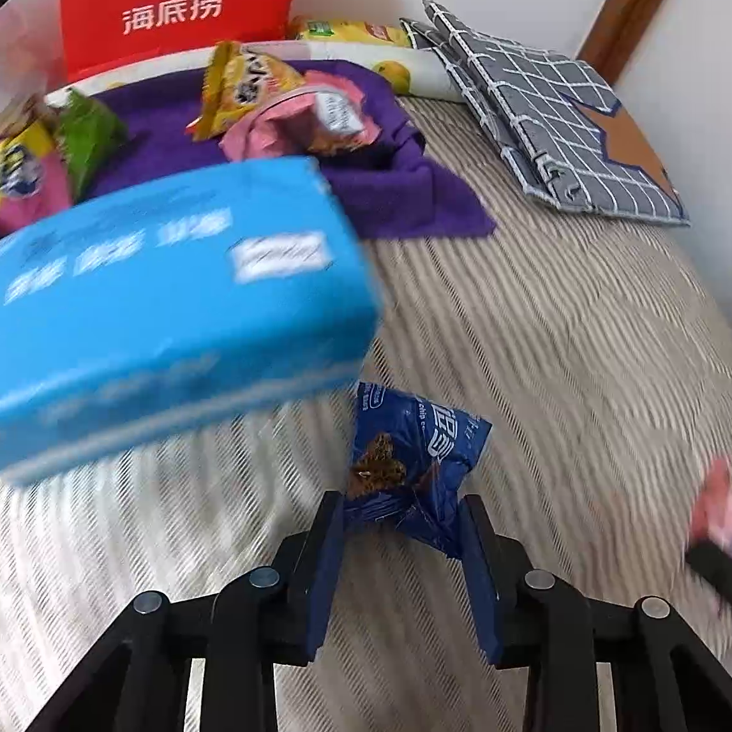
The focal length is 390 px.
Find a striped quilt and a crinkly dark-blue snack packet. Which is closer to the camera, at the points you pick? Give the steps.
Striped quilt: pixel (586, 352), depth ≈ 20.2 cm
Crinkly dark-blue snack packet: pixel (417, 461), depth ≈ 13.0 cm
Comparison: 13.0 < 20.2
Closer: crinkly dark-blue snack packet
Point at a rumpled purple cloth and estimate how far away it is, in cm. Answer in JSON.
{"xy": [394, 181], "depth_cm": 16.7}
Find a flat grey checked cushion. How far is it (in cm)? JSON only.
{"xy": [554, 117], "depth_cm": 28.6}
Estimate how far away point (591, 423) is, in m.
0.178
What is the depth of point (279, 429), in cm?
14.0
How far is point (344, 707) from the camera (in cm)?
10.5
